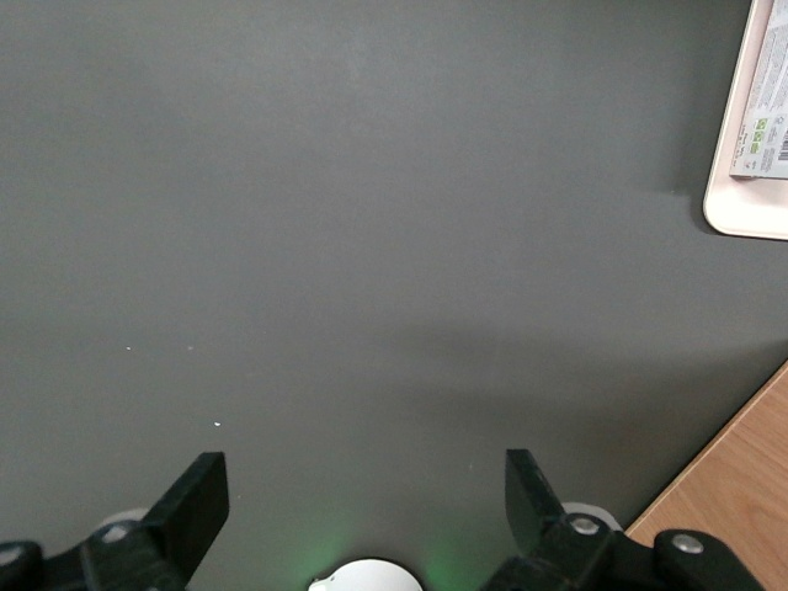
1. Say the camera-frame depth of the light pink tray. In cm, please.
roughly 52.0 centimetres
